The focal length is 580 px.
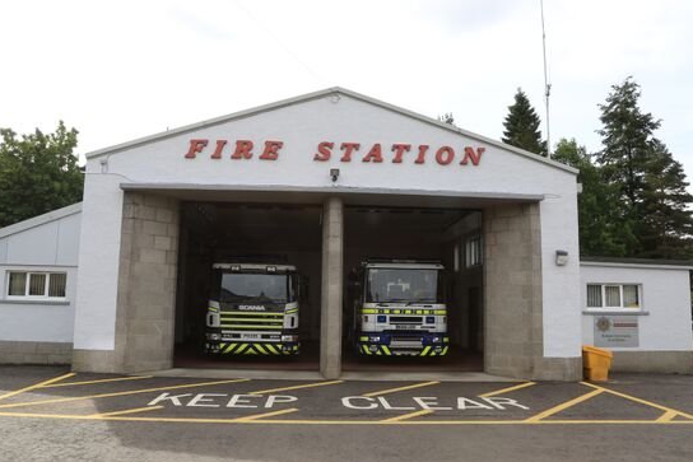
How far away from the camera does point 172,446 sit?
6266 millimetres

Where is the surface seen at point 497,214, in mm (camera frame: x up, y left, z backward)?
(384, -3515, -13471)

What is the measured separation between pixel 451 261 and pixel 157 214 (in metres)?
12.1

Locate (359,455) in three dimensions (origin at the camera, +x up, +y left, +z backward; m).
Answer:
(-2.39, -0.14, -6.11)

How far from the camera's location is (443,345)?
45.6 ft

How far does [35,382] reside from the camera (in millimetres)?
10817

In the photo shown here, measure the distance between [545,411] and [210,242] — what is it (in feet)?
56.1

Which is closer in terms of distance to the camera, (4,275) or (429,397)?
(429,397)

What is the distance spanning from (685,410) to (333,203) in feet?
24.7

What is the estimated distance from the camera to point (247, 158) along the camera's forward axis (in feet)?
40.9

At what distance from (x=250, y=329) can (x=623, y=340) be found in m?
9.38

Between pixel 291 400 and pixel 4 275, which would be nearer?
pixel 291 400

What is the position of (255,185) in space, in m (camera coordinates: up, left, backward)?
(0.98, 1.96, -12.38)

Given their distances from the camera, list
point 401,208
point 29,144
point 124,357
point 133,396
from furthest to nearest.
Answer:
point 29,144, point 401,208, point 124,357, point 133,396

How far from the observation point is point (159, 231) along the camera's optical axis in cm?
1286

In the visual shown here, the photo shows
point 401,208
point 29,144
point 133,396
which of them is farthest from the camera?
point 29,144

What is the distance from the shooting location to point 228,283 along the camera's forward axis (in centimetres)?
1414

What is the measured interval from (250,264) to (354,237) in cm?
975

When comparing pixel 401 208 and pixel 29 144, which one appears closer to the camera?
pixel 401 208

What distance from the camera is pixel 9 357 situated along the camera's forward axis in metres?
13.6

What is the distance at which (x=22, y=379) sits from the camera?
11147 mm

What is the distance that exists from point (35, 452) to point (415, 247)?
19.4 m

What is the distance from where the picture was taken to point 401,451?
6.31 m
